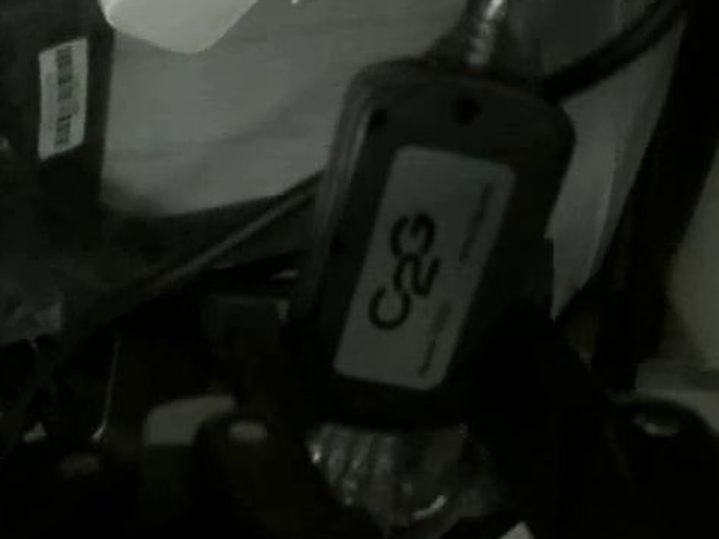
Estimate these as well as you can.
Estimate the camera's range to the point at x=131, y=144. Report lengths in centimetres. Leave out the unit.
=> 22.0
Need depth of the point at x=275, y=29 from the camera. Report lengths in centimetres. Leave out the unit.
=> 21.8
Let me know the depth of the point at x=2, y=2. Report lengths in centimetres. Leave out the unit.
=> 17.5
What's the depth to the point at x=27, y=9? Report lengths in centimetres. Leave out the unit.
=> 18.0
